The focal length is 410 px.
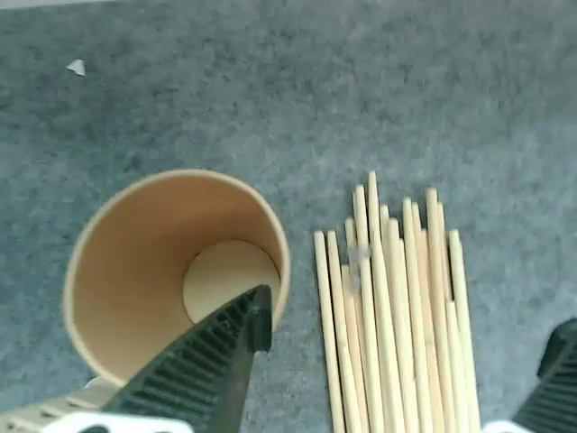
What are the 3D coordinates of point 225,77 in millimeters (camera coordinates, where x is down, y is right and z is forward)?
(-86, -45, 252)

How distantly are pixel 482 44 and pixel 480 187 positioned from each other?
90 mm

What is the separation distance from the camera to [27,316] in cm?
22.5

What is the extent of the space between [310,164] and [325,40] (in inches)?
3.24

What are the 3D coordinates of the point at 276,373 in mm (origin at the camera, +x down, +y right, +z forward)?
(81, -11, 211)

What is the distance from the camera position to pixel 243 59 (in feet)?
0.833

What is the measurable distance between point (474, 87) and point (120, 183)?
0.216m

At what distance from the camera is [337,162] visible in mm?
234

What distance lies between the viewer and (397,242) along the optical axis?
0.213m

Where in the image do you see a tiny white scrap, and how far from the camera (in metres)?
(77,66), 0.259 metres

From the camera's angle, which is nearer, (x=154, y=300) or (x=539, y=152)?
(x=154, y=300)

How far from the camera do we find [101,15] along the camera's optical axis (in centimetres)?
26.7

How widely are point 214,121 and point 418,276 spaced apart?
14.8 centimetres

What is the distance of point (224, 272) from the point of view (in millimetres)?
221

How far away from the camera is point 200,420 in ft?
0.259

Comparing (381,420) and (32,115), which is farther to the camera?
(32,115)

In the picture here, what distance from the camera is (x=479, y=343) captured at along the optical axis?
208 mm

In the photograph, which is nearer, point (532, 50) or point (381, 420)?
point (381, 420)
